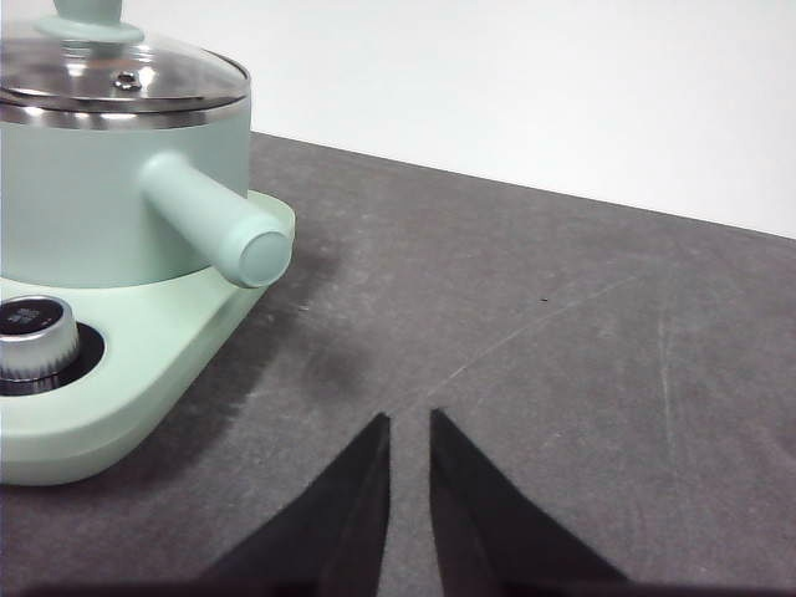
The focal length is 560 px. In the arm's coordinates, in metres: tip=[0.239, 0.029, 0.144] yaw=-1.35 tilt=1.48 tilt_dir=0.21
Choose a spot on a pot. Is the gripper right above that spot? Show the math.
Pot: pixel (113, 200)
Going straight down, the gripper lands: below the image
Gap right in the image ≈ -0.135 m
Gap up in the image ≈ 0.155 m
Image right, in the arm's axes = (cos(yaw), sin(yaw)) = (cos(-1.35), sin(-1.35)) = (0.219, -0.976)
Image up, in the arm's axes = (-sin(yaw), cos(yaw)) = (0.976, 0.219)
Move = gap right × image right + gap up × image up = -0.135 × (0.219, -0.976) + 0.155 × (0.976, 0.219) = (0.122, 0.166) m
Target = tip + move = (0.239, 0.029) + (0.122, 0.166) = (0.361, 0.195) m
Length of the move = √(0.122² + 0.166²) = 0.206 m
Lined up (within 0.02 m)? 0.206 ≥ 0.02, so no
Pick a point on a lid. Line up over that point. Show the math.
Lid: pixel (118, 77)
Going straight down, the gripper lands: below the image
Gap right in the image ≈ -0.135 m
Gap up in the image ≈ 0.174 m
Image right, in the arm's axes = (cos(yaw), sin(yaw)) = (cos(-1.35), sin(-1.35)) = (0.219, -0.976)
Image up, in the arm's axes = (-sin(yaw), cos(yaw)) = (0.976, 0.219)
Move = gap right × image right + gap up × image up = -0.135 × (0.219, -0.976) + 0.174 × (0.976, 0.219) = (0.140, 0.170) m
Target = tip + move = (0.239, 0.029) + (0.140, 0.170) = (0.379, 0.199) m
Length of the move = √(0.140² + 0.170²) = 0.220 m
Lined up before moving (within 0.02 m)? 0.220 ≥ 0.02, so no
